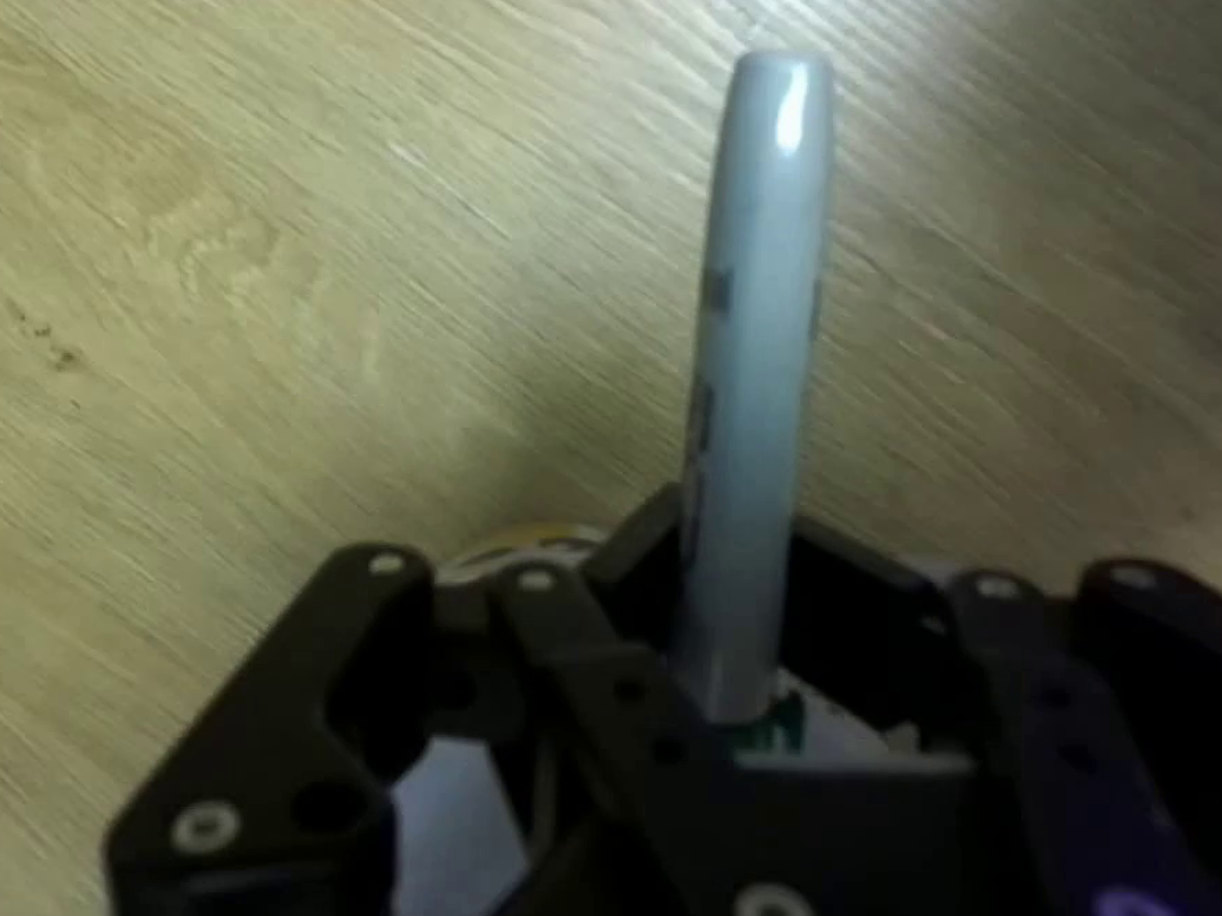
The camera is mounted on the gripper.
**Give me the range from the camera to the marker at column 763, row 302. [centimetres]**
12.8 cm

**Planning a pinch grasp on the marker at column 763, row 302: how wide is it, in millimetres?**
14 mm

